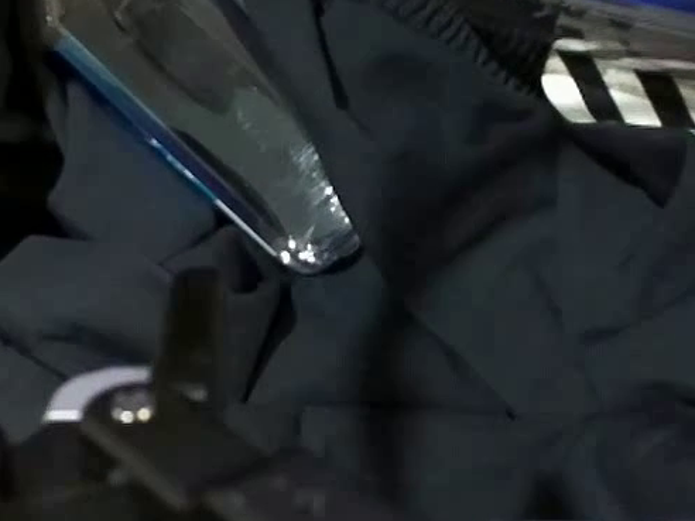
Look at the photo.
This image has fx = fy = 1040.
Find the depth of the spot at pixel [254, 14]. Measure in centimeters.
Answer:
32.9 centimeters
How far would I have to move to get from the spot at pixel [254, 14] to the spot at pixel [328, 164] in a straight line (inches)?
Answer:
2.2 inches
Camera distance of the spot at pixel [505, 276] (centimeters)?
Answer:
35.1 centimeters
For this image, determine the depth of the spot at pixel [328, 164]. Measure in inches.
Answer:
13.6 inches
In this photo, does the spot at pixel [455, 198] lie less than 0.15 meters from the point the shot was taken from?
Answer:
nope
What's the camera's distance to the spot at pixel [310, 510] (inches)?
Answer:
3.6 inches
